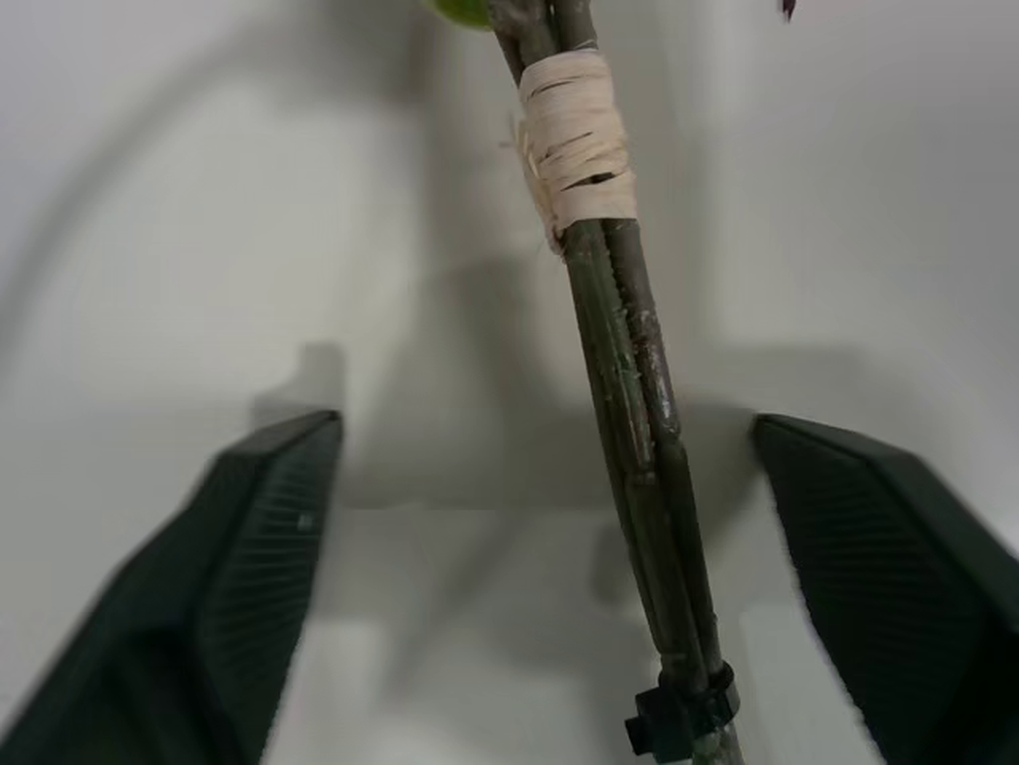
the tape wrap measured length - 22mm.
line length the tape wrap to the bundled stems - 38mm.
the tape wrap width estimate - 15mm.
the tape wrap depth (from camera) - 83mm.
